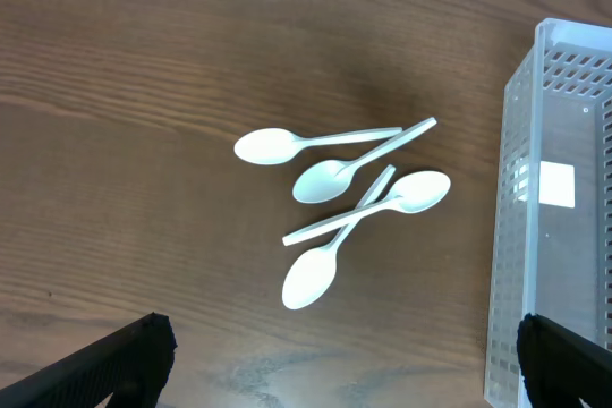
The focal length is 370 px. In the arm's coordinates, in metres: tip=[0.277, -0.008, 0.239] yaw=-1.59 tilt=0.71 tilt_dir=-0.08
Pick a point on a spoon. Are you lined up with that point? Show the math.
Spoon: pixel (324, 180)
Going straight down, the gripper lands at: (322, 309)
Error right in the picture ≈ -0.001 m
Error up in the picture ≈ 0.120 m
Picture right, in the arm's axes = (cos(yaw), sin(yaw)) = (cos(-1.59), sin(-1.59)) = (-0.019, -1.000)
Picture up, in the arm's axes = (-sin(yaw), cos(yaw)) = (1.000, -0.019)
Move = error right · picture right + error up · picture up = -0.001 · (-0.019, -1.000) + 0.120 · (1.000, -0.019) = (0.120, -0.001) m
Target = tip + move = (0.277, -0.008) + (0.120, -0.001) = (0.397, -0.009) m
Distance to move = √(0.120² + (-0.001)²) = 0.120 m
Lined up (within 0.02 m)? 0.120 ≥ 0.02, so no
